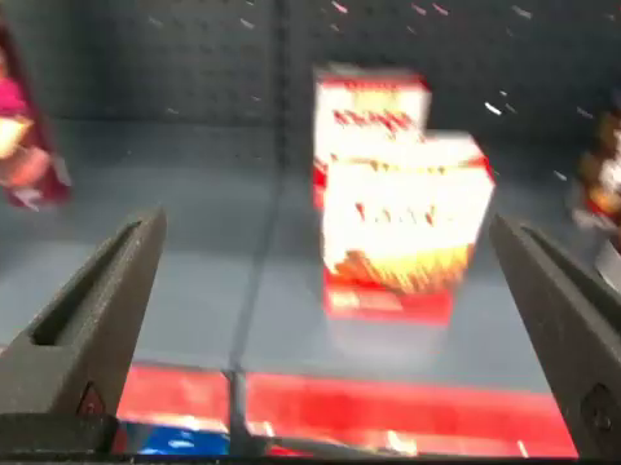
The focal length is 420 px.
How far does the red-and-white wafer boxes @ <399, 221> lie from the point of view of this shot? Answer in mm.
291

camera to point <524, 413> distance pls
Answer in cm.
29.1

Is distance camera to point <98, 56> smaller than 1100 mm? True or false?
True.

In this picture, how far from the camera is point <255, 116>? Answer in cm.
49.4

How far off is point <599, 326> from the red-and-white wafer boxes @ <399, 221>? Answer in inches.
8.3

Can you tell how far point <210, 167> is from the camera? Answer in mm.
519

